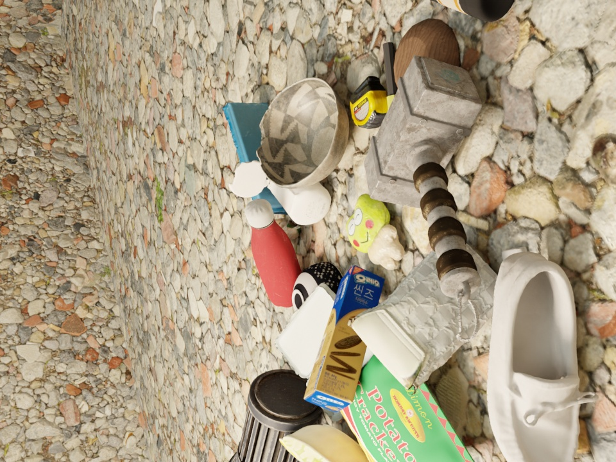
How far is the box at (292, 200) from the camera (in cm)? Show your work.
Edge pixels: (234, 176), (328, 211)
True size parallel to the image plane ≈ 16.9 cm
Apparent size = √((328 - 234)² + (211 - 176)²) = 100 px
Focal length ≈ 590 px
Depth = focal length · true size / apparent size = 590 · 16.9 / 100 = 99.7 cm
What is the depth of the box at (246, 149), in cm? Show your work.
Edge pixels: (257, 103), (275, 213)
True size parallel to the image plane ≈ 21.0 cm
Apparent size = √((275 - 257)² + (213 - 103)²) = 111 px
Depth = focal length · true size / apparent size = 590 · 21.0 / 111 = 111.6 cm
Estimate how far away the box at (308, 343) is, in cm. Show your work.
Edge pixels: (326, 284), (333, 420)
True size parallel to the image plane ≈ 22.5 cm
Apparent size = √((333 - 326)² + (420 - 284)²) = 136 px
Depth = focal length · true size / apparent size = 590 · 22.5 / 136 = 97.6 cm
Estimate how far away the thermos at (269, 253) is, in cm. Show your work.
Edge pixels: (256, 199), (290, 307)
True size parallel to the image plane ≈ 19.7 cm
Apparent size = √((290 - 256)² + (307 - 199)²) = 113 px
Depth = focal length · true size / apparent size = 590 · 19.7 / 113 = 102.9 cm
